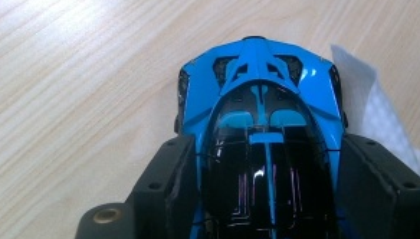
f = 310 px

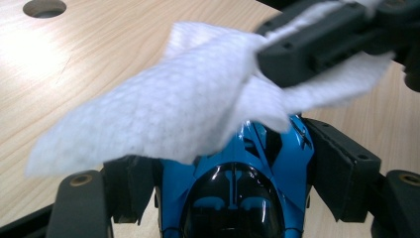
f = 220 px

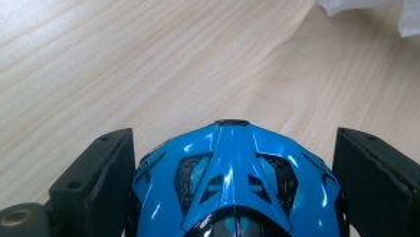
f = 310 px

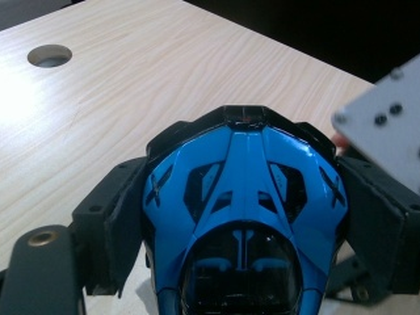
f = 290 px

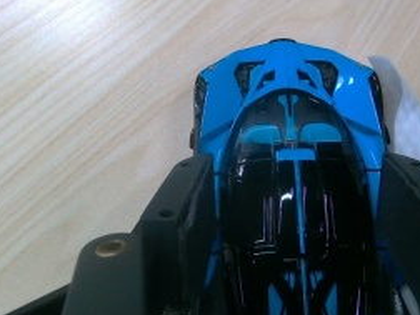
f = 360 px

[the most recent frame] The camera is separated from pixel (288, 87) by 0.126m.
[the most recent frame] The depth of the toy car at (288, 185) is 0.087m.
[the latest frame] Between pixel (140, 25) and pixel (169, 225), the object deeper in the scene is pixel (140, 25).
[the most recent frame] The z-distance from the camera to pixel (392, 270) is 0.082m.
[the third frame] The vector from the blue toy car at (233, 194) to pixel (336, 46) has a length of 0.144m.
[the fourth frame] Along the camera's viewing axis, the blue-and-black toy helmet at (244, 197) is 0.077m out.
